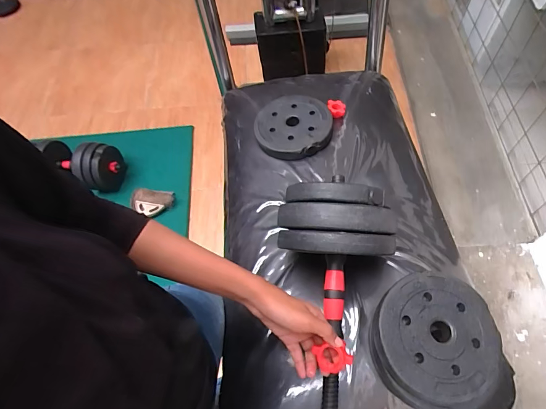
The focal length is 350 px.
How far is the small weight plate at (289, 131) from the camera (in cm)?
77.3
